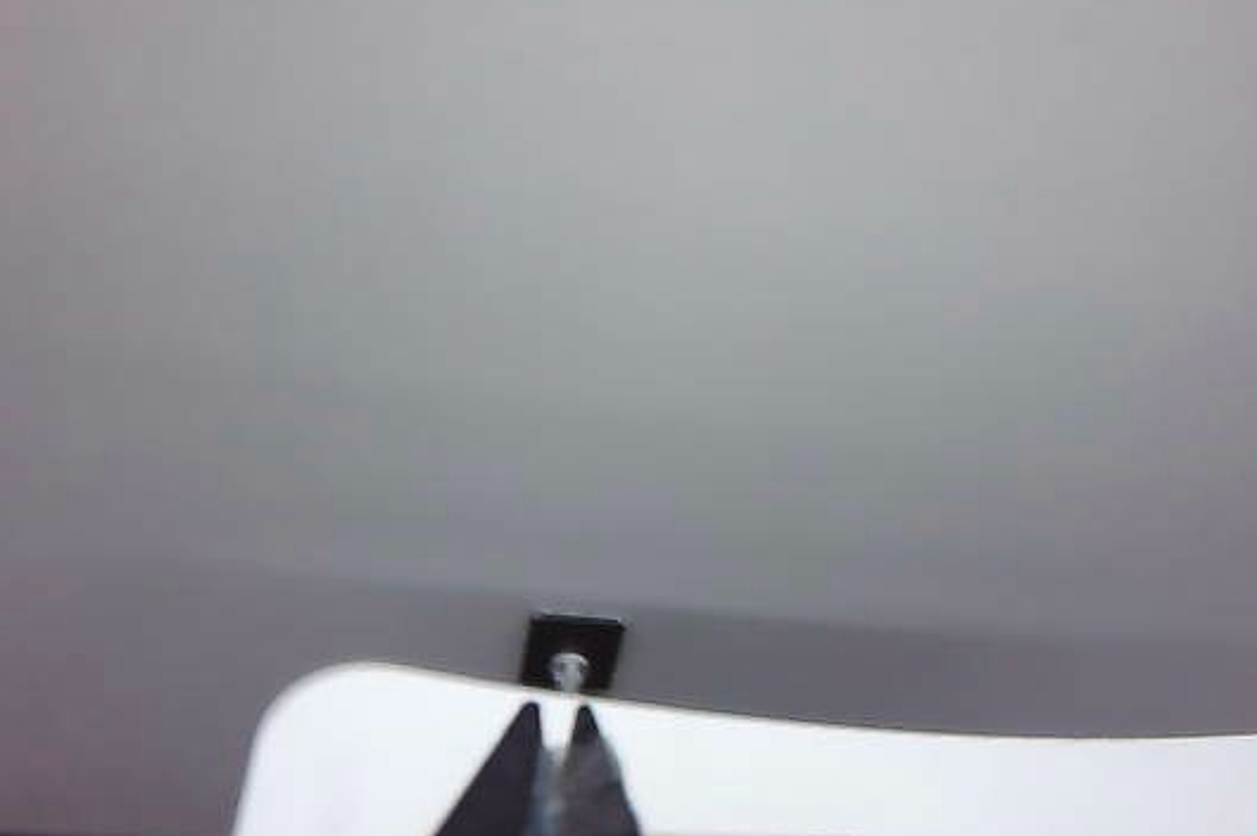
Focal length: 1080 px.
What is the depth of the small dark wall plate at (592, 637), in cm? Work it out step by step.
True span ≈ 8.4 cm
Opposite edges: (526, 647), (616, 657)
Span in the image = √((616 - 526)² + (657 - 647)²) = 91 px
Distance from the camera = focal length × true span / span in the image = 1080 × 8.4 / 91 = 99.7 cm
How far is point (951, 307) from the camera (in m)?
0.864
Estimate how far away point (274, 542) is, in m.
0.915
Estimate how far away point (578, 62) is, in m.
0.744
